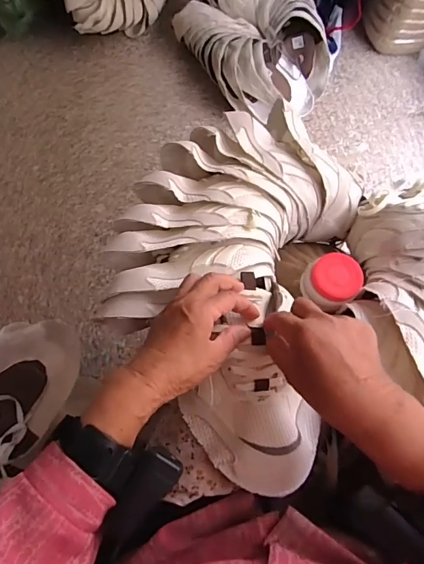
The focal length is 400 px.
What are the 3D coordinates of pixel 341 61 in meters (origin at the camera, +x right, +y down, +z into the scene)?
(0.371, -0.643, 1.156)

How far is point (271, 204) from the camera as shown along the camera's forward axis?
1.741ft

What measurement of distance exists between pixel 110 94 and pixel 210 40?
0.299m

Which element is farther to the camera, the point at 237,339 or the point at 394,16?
the point at 394,16

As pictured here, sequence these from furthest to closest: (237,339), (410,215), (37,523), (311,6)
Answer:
(311,6) → (410,215) → (237,339) → (37,523)

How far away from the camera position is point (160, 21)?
1175 millimetres

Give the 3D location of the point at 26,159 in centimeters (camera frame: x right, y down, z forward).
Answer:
(-46.8, -31.0, 96.6)

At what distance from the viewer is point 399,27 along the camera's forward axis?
3.591ft

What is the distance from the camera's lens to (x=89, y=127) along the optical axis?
3.343ft

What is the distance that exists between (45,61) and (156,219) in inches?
36.44

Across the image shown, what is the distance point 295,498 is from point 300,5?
3.523ft

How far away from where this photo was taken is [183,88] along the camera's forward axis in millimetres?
1070

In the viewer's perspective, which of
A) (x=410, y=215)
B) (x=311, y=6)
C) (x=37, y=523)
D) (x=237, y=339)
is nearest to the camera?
(x=37, y=523)

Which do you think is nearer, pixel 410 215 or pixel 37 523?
pixel 37 523

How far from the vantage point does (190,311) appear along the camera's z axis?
1.188 ft

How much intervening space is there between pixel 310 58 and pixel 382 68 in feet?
0.859

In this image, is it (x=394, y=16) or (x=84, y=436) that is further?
(x=394, y=16)

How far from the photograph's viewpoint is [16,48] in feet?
3.524

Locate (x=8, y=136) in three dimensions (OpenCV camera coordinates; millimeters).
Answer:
(-525, -376, 979)

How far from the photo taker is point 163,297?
42.5cm

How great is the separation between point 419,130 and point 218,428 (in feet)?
3.369

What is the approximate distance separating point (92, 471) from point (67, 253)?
2.247ft

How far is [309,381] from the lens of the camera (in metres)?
0.343
